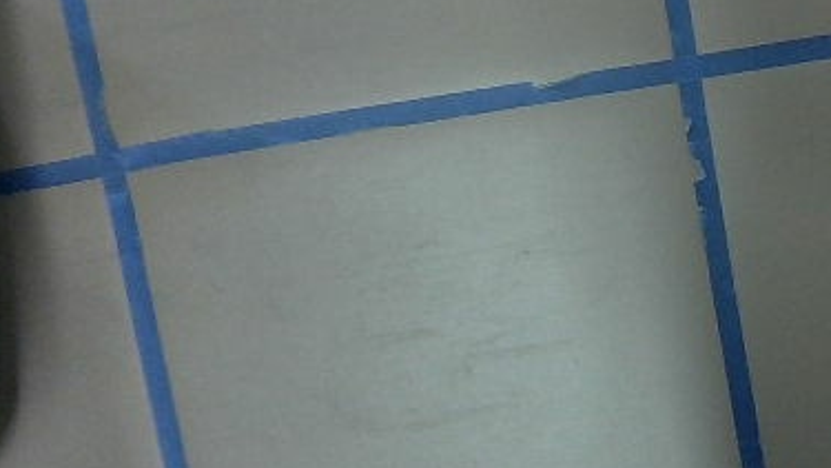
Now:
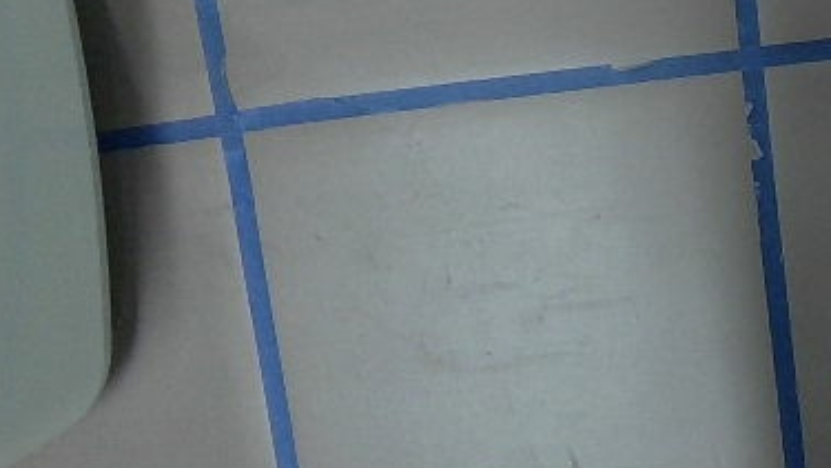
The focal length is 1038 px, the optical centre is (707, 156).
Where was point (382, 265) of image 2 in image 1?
[288, 315]
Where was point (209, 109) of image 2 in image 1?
[88, 148]
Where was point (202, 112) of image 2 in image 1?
[80, 151]
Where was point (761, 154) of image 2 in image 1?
[704, 174]
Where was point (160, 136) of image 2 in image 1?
[34, 180]
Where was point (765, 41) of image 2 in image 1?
[702, 49]
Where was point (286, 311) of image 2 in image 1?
[184, 371]
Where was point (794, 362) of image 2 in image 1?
[753, 406]
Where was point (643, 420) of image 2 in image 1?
out of view
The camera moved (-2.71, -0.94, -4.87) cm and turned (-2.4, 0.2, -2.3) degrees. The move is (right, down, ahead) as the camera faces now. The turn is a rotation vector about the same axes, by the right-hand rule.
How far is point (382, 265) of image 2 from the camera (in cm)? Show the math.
Same point in image 1: (288, 315)
Lens distortion: small
Without the rotation = (288, 315) rotated by (2.4, -0.2, 2.3) degrees = (281, 254)
Disparity in x = 281 - 382 = -101 px
Pixels from centre = 281 - 707 = -426 px
Depth = (focal length × move right - pixels from centre × move ahead) / disparity = (1038 × (-2.71) - (-426) × (-4.87)) / (-101) = (-2812.98 - 2074.62) / (-101) = -4887.6 / (-101) = 48.4 cm
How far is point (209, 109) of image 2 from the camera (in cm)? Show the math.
Same point in image 1: (88, 148)
Lens distortion: small
Without the rotation = (88, 148) rotated by (2.4, -0.2, 2.3) degrees = (84, 79)
Disparity in x = 84 - 209 = -125 px
Pixels from centre = 84 - 707 = -623 px
Depth = (focal length × move right - pixels from centre × move ahead) / disparity = (1038 × (-2.71) - (-623) × (-4.87)) / (-125) = (-2812.98 - 3034.01) / (-125) = -5846.99 / (-125) = 46.8 cm
